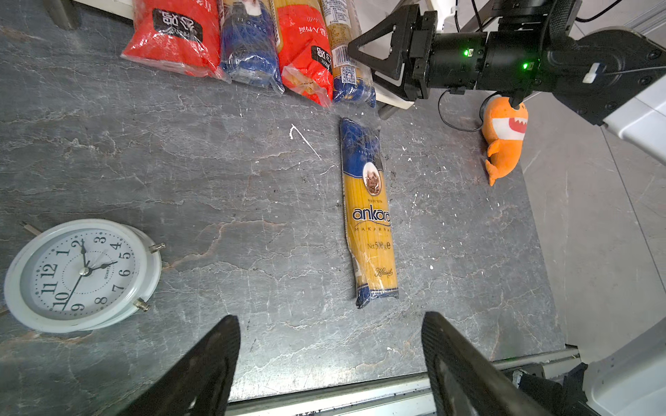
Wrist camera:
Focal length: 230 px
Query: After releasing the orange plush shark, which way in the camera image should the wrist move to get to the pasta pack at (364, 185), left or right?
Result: Left.
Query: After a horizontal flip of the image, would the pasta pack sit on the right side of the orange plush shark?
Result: Yes.
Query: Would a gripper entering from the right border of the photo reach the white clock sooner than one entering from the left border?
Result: No.
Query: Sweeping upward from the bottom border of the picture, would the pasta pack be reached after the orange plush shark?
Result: No.
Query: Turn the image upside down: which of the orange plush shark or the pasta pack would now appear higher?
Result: The pasta pack.
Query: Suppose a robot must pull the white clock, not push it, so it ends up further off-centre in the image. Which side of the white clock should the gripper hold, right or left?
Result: Left.
